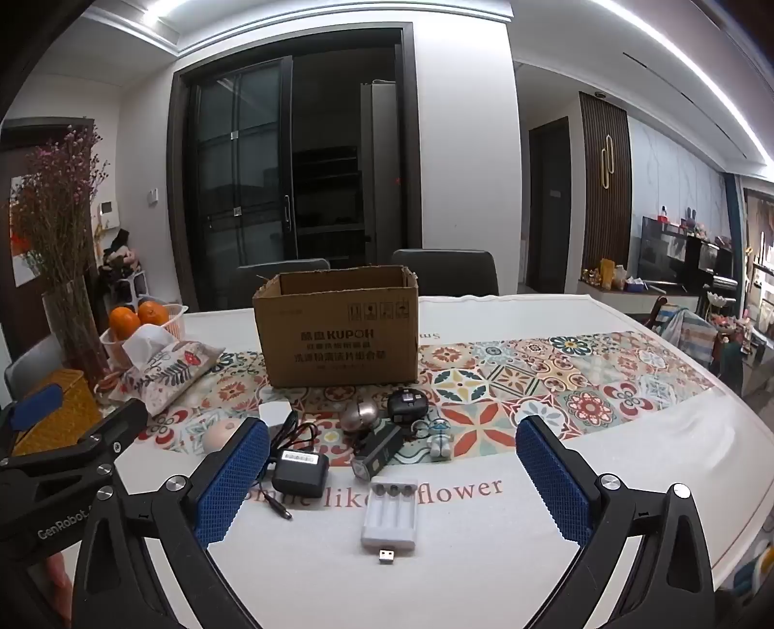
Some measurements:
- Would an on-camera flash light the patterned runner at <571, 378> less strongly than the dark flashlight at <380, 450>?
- Yes.
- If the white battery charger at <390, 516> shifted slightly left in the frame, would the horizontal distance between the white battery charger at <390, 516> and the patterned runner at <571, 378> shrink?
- No.
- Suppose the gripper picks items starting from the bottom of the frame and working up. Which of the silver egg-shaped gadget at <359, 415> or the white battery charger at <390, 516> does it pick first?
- The white battery charger.
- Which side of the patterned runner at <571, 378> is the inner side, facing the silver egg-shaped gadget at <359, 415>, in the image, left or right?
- Left.
